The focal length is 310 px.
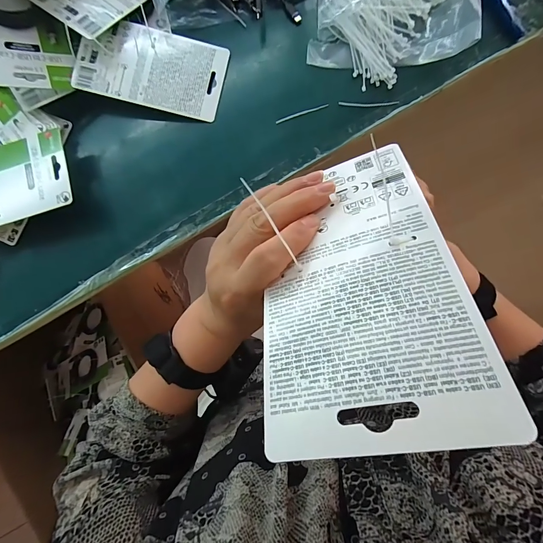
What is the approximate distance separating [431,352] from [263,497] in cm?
15.3

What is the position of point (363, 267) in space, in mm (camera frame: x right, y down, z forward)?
(49, -2, 163)

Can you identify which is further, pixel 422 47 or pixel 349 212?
pixel 422 47

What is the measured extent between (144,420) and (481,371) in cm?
26.7

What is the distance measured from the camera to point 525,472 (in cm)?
19.5

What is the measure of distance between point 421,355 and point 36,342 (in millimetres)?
951

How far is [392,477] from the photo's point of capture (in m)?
0.205

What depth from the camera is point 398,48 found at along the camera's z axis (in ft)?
1.204

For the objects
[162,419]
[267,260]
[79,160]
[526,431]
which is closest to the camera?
[526,431]

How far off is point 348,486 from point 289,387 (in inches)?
4.35

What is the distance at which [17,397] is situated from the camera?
0.749 m

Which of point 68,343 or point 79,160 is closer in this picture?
point 79,160

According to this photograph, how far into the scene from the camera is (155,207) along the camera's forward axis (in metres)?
0.389

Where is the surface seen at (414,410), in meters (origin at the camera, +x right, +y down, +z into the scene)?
(0.055, 0.054, 0.118)

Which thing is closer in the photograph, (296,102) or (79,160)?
(296,102)

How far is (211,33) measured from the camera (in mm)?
405

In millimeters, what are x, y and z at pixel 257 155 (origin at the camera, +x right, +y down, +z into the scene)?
(-18, -146, 386)

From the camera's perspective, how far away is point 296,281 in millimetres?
178

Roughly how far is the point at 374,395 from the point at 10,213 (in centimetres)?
45.7

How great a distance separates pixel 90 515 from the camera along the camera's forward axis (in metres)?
0.222

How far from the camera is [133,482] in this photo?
251 mm

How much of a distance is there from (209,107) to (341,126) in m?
0.169

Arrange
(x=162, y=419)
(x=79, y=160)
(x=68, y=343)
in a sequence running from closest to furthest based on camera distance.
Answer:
(x=162, y=419) → (x=79, y=160) → (x=68, y=343)
